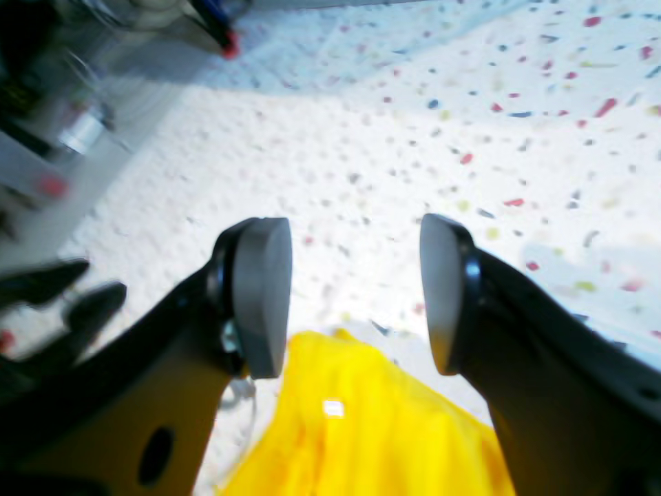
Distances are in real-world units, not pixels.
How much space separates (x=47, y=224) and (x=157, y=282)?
0.31m

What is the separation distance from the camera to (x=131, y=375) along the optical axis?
0.06 metres

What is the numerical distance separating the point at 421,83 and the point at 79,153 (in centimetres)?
60.3

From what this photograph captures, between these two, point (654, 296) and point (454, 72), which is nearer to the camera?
point (654, 296)

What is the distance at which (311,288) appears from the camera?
0.34 meters

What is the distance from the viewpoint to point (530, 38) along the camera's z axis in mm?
362

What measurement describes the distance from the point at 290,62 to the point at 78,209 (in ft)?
1.28

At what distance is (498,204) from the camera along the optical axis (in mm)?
297

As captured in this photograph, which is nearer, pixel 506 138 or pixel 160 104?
pixel 506 138

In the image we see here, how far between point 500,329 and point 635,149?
287 mm

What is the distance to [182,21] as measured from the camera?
75.6 cm

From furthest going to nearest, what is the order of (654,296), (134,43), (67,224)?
(134,43), (67,224), (654,296)

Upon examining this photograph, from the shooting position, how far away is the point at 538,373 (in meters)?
0.06

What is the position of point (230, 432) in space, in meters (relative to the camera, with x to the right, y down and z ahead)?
(-0.081, 0.150, 0.311)

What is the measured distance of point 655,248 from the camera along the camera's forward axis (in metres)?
0.23

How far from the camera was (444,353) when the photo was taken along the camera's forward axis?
0.298ft

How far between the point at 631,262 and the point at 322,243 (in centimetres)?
24.0

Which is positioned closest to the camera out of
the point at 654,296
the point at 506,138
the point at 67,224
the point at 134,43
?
the point at 654,296

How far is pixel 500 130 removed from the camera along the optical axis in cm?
32.8

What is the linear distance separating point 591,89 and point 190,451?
14.97 inches

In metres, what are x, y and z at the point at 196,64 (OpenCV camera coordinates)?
(-0.222, -0.307, 0.642)

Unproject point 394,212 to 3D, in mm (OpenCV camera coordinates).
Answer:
(59, -32, 340)
